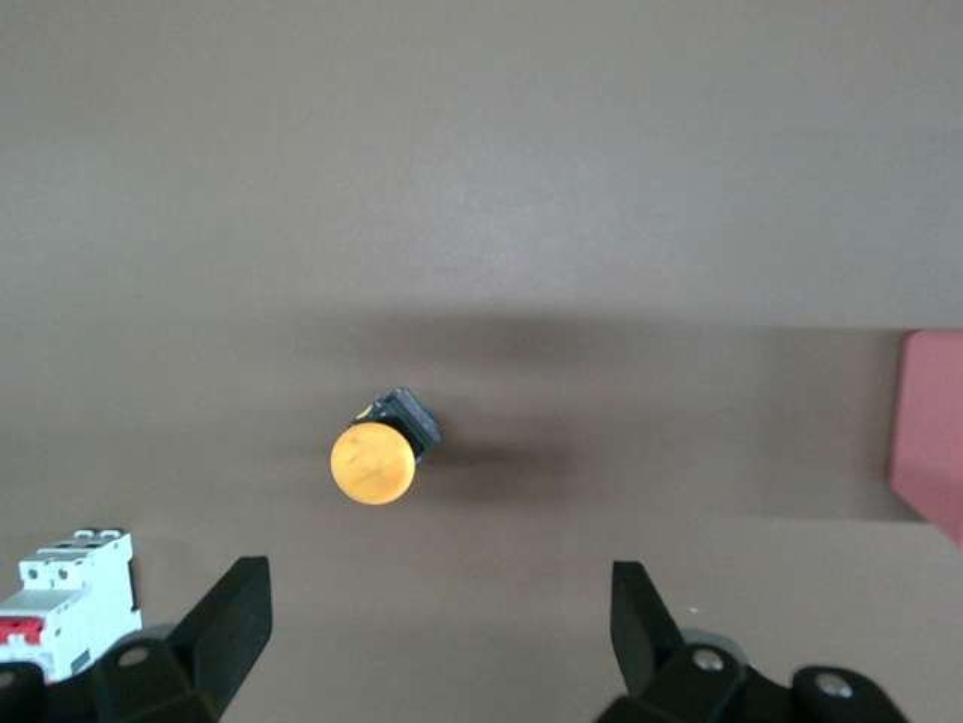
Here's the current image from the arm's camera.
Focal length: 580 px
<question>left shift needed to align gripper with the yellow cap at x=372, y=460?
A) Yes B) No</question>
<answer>A</answer>
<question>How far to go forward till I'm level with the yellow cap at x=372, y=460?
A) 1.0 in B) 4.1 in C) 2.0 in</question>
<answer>B</answer>
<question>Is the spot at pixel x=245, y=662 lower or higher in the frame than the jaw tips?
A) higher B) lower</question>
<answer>B</answer>
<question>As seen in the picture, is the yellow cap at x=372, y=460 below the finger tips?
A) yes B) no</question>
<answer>B</answer>
